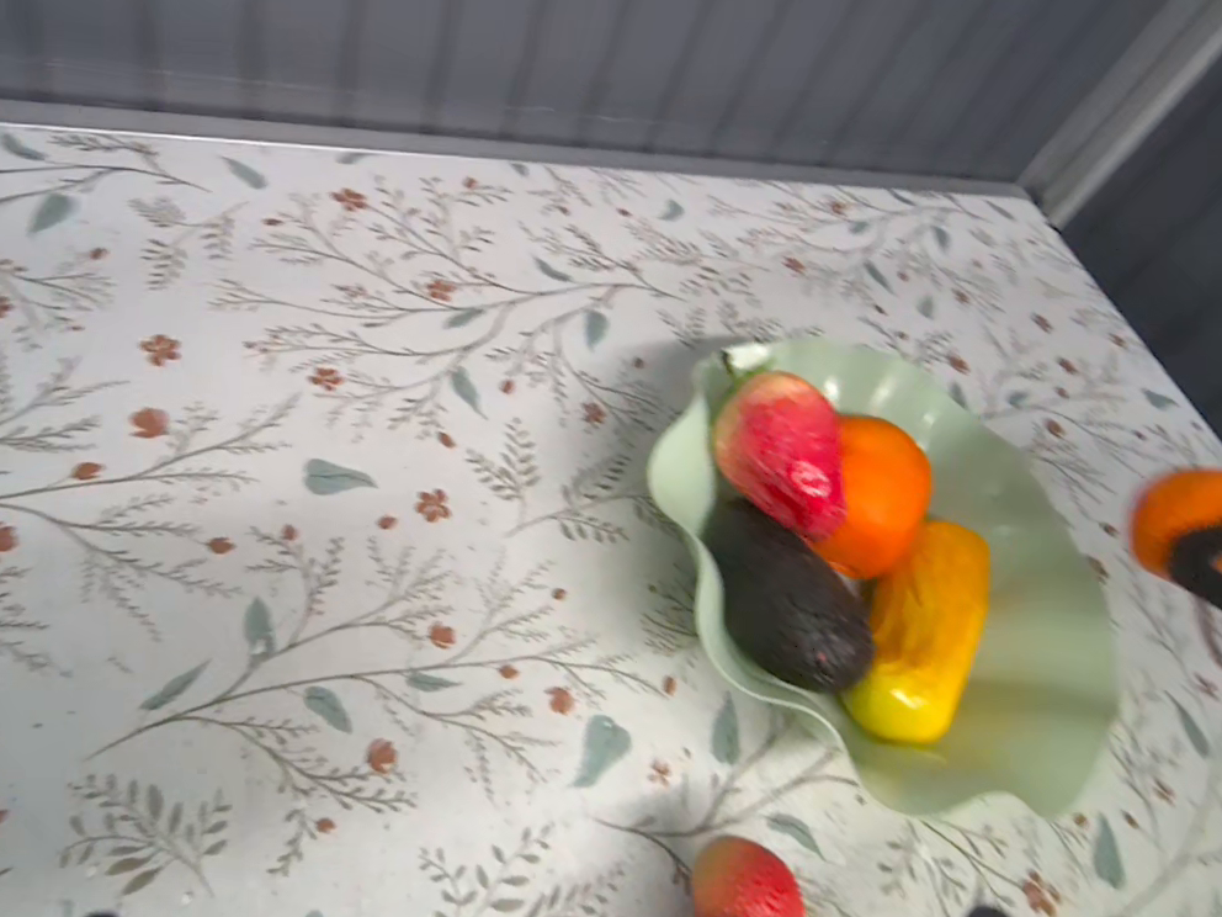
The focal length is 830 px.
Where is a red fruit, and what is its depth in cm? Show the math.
Position in the image: (779, 424)
Endpoints: (728, 401), (843, 494)
Size in pixels = √((843 - 728)² + (494 - 401)²) = 148 px
True size ≈ 6.0 cm
Distance from the camera = focal length × true size / size in pixels = 830 × 6.0 / 148 = 33.6 cm
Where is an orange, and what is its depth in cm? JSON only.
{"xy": [886, 470], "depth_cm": 38.1}
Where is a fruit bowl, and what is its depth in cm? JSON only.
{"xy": [1042, 695], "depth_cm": 37.2}
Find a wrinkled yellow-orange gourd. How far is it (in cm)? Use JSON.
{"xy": [926, 614], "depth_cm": 37.4}
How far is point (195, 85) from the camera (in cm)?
49.1
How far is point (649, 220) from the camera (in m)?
0.549
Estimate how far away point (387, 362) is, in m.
0.418
